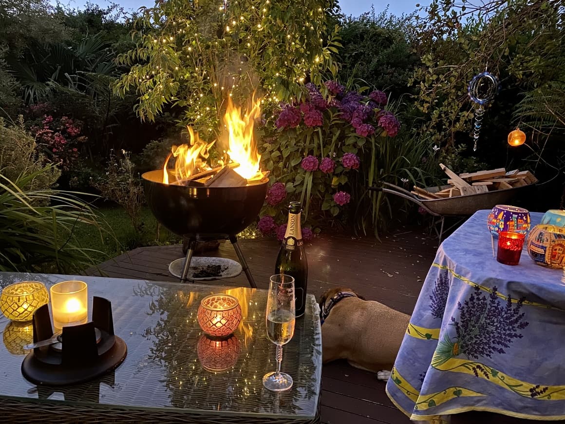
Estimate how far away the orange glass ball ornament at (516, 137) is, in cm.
276.0
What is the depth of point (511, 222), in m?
1.56
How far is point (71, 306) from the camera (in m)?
1.22
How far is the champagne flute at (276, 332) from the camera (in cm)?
109.4
